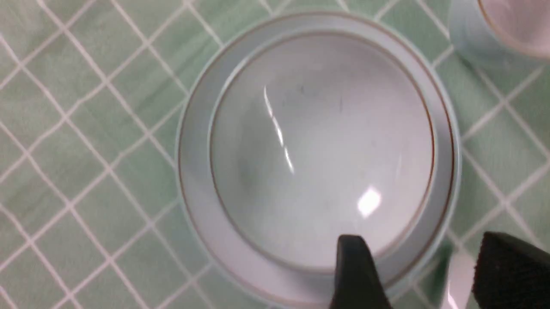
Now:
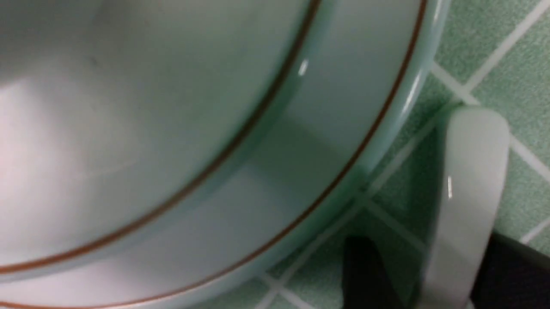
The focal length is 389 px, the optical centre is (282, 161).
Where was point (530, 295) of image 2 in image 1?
on the gripper
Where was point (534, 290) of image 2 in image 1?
on the gripper
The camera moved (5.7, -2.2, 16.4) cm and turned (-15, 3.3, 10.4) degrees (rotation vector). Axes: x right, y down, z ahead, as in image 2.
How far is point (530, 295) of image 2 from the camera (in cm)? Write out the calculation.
In image 1: it moves with the camera, so can't triangulate
Depth by eye ≈ 8.7 cm
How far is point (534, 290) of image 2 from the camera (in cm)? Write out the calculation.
In image 1: it moves with the camera, so can't triangulate
Depth by eye ≈ 8.5 cm
